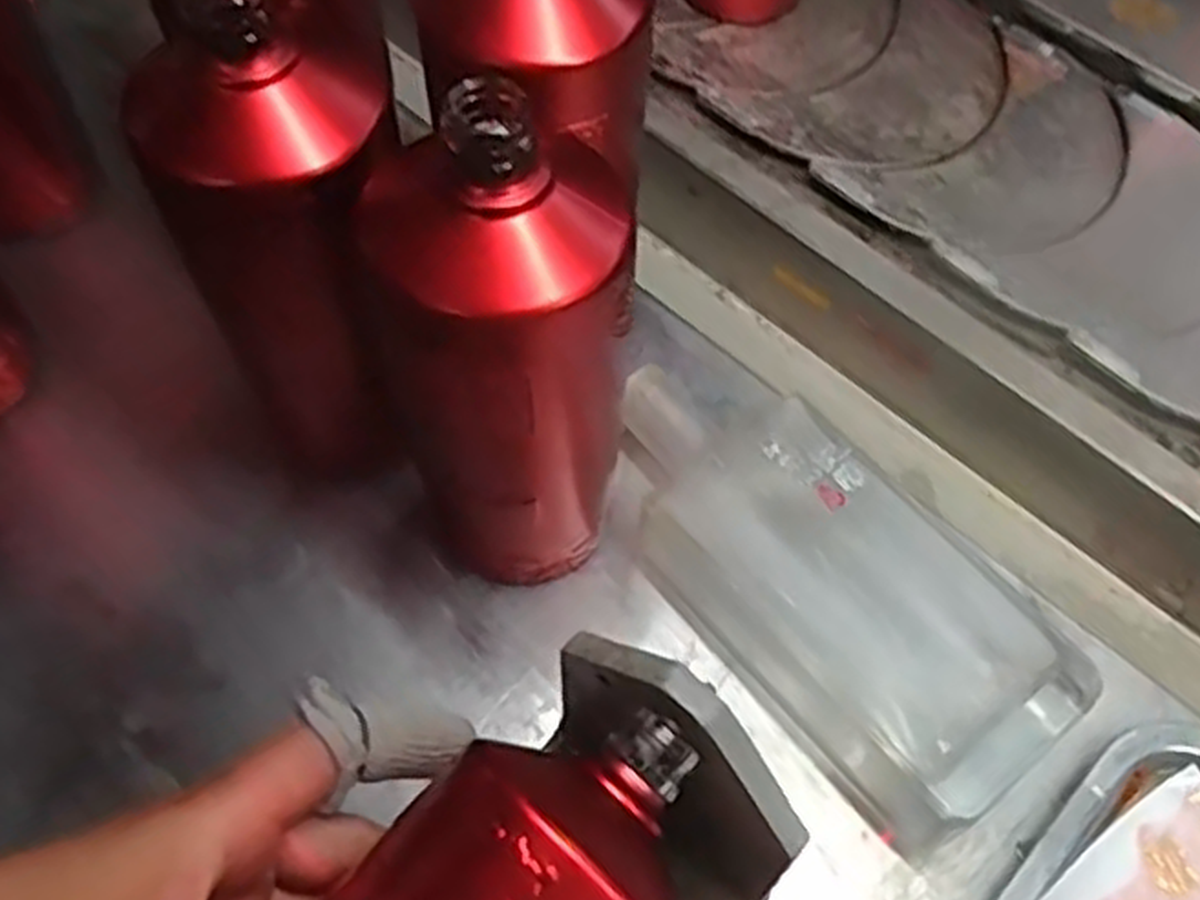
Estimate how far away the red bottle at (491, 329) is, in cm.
37.6
